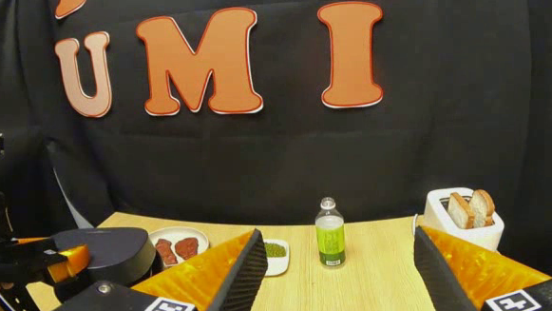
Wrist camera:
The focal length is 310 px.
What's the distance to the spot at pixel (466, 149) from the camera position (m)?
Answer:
About 0.792 m from the camera.
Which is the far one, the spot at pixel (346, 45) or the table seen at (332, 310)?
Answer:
It would be the spot at pixel (346, 45).
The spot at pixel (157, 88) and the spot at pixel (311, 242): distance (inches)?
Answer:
Approximately 25.7 in.
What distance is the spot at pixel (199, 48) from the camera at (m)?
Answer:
Its depth is about 0.777 m.
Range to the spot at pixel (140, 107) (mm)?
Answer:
878 mm.
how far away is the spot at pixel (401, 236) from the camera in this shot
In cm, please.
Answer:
That's 75.7 cm.
